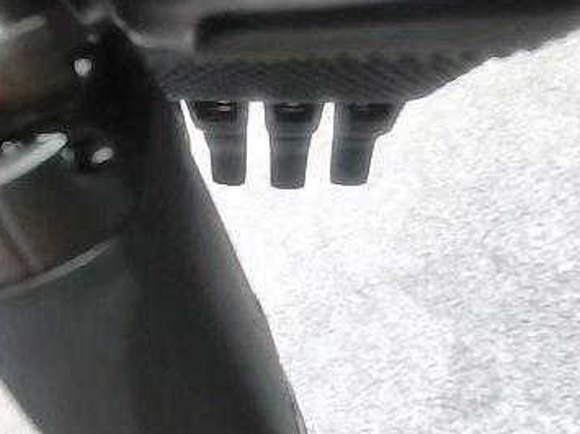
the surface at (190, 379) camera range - 73 millimetres
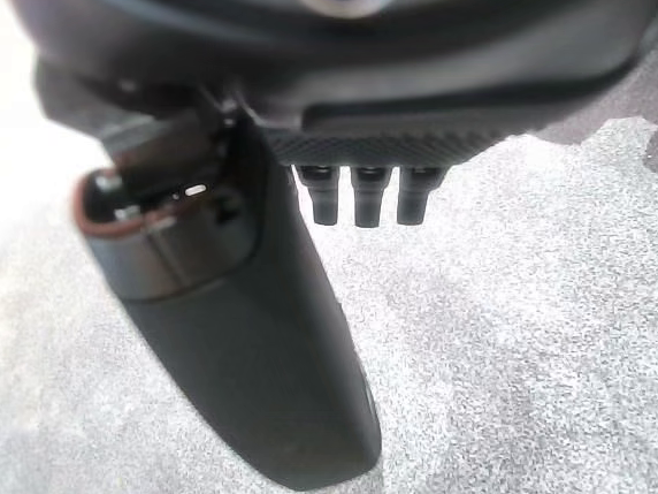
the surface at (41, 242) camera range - 786 millimetres
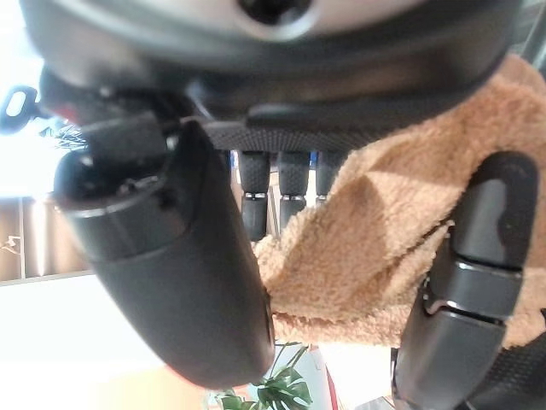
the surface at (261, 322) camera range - 81 millimetres
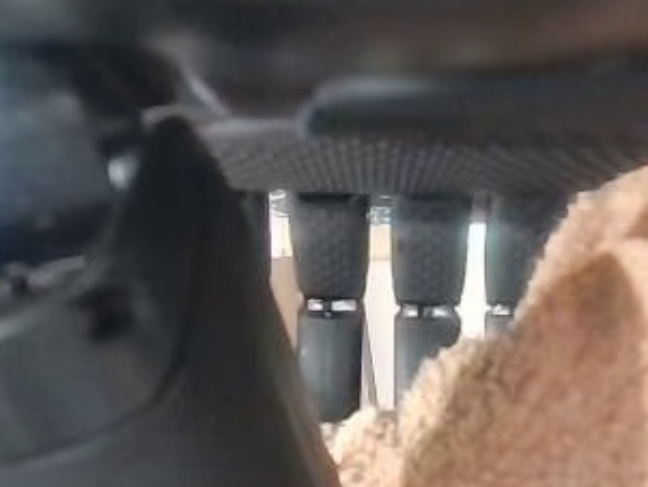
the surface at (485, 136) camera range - 64 millimetres
